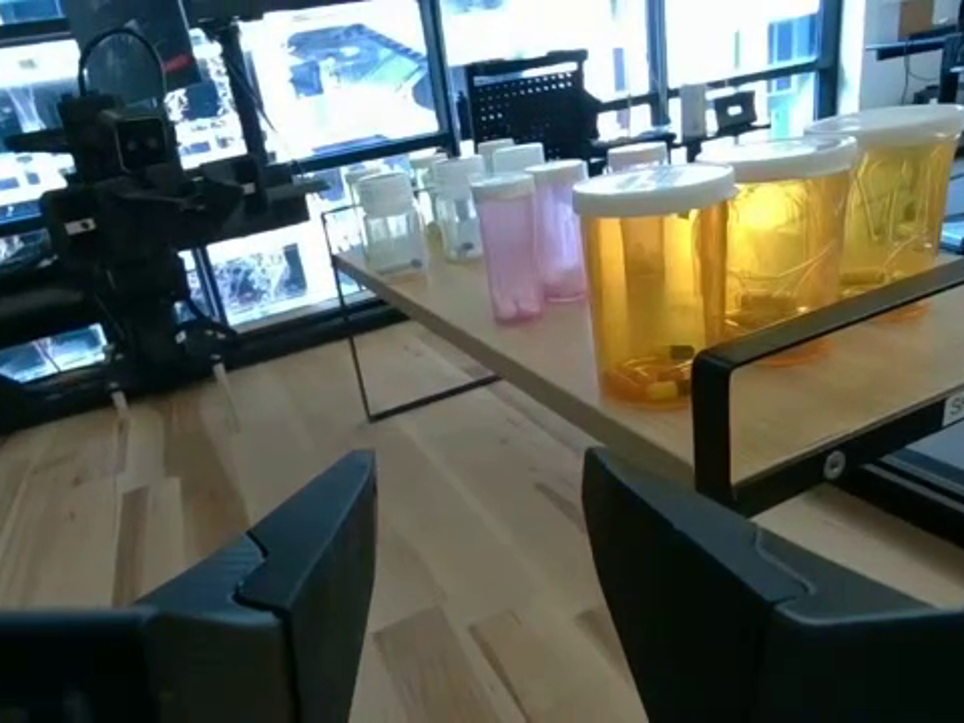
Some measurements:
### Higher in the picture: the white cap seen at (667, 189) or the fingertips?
In the picture, the white cap seen at (667, 189) appears higher than the fingertips.

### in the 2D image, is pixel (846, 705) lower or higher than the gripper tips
Pixel (846, 705) is lower in the 2D image.

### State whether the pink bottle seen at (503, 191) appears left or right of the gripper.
Right, that's it.

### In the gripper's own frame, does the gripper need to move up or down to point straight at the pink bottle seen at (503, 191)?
Move the gripper up.

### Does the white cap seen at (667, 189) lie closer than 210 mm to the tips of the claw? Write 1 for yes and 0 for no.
1

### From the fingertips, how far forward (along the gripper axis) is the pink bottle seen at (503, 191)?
17.8 cm in the pointing direction.

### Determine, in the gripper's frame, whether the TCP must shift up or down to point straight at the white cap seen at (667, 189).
It's up in the gripper's frame.

